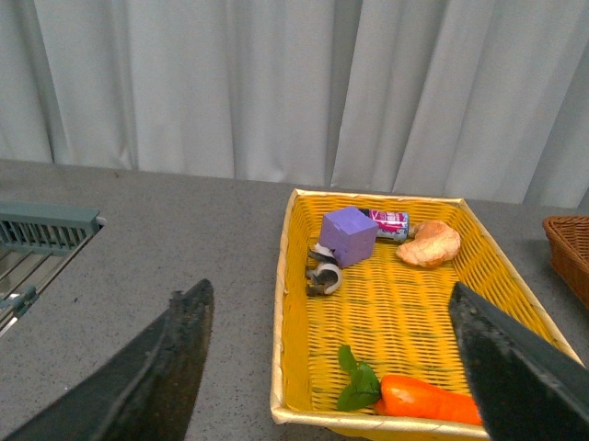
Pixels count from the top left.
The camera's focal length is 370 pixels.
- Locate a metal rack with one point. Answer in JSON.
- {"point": [41, 231]}
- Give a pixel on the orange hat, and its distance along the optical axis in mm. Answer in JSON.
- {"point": null, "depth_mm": null}
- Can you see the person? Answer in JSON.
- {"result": false}
